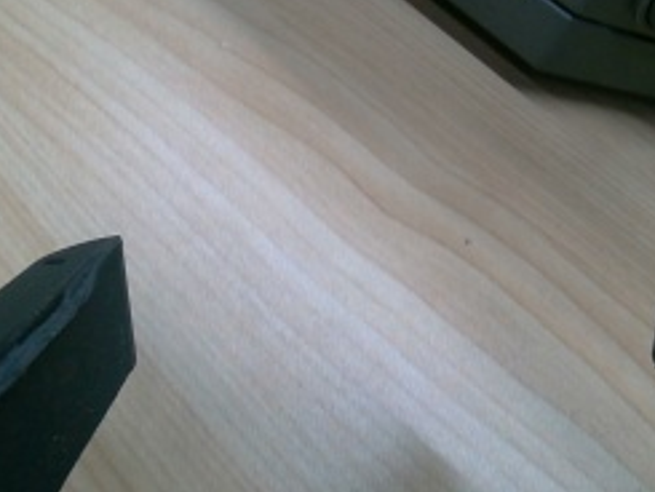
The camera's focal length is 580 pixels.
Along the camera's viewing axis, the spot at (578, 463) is 16.2 cm out.
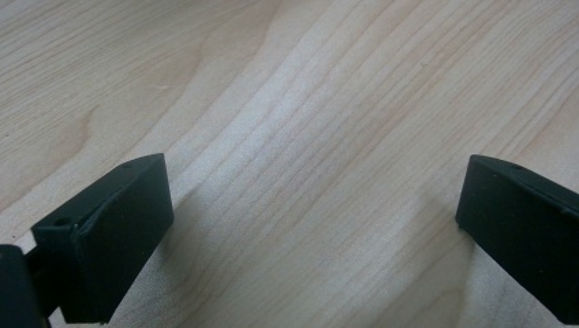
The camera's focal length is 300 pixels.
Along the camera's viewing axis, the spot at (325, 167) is 13.3 cm out.
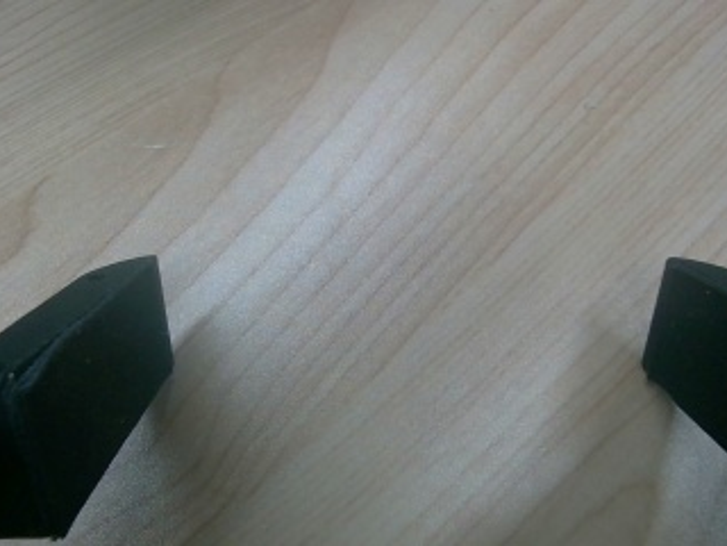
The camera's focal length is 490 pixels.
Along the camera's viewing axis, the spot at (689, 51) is 16.4 cm out.
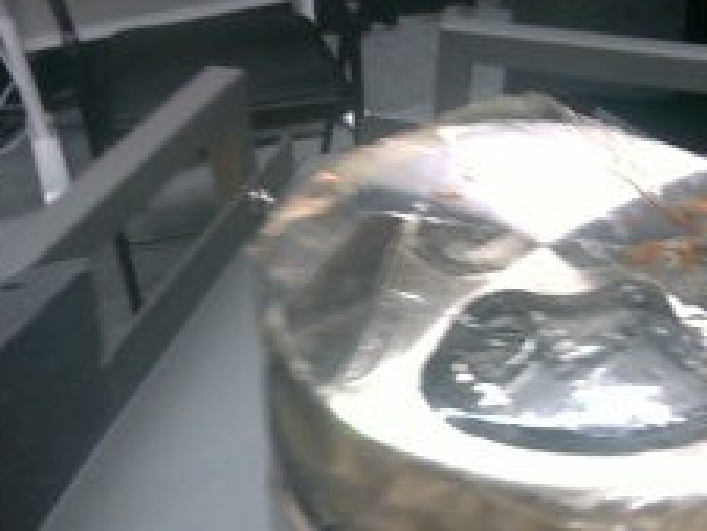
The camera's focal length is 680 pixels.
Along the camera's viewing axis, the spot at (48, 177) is 174.2 cm out.
